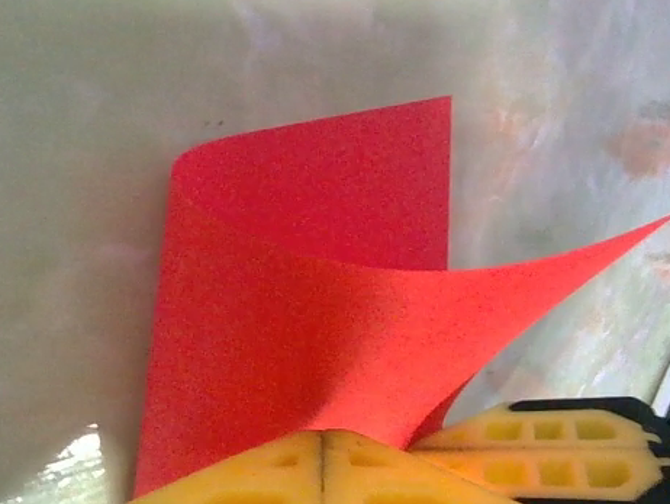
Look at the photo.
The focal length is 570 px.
From the viewpoint of this photo, the spot at pixel (176, 365) is 9.6 cm away.
Of the spot at pixel (65, 55) and the spot at pixel (498, 427), the camera is closer to the spot at pixel (65, 55).
From the look of it, the spot at pixel (647, 212) is 27.3 cm from the camera.
The estimated depth of the spot at pixel (432, 108) from the camera is 13.6 cm.
